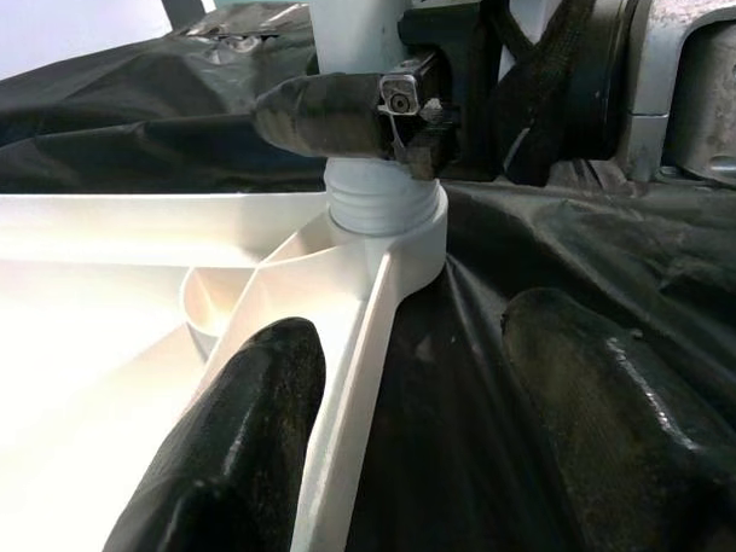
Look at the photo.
From this vantage point, how far off is the threaded socket @ 418,255? Tell me briefly.
Around 20.8 cm.

Q: distance between the threaded socket @ 418,255 and the point at 225,172? Tell me briefly.
15.9 cm

What distance separates the point at 712,267 from the camera? Tell me briefly.
It's roughly 21.2 cm from the lens.

